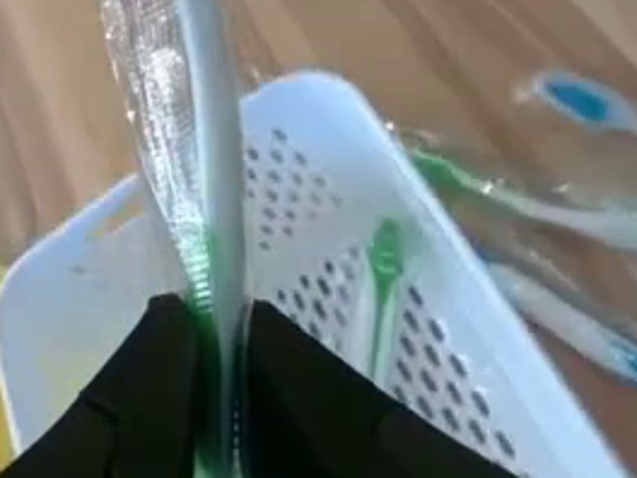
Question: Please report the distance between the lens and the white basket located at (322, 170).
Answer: About 282 mm

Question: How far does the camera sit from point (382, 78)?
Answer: About 339 mm

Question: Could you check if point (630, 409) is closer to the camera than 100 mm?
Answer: No

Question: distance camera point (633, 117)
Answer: About 294 mm

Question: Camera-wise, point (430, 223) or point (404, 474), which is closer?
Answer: Point (404, 474)

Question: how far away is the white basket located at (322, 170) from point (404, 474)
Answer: About 221 mm

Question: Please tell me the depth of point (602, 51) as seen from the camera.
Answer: About 309 mm

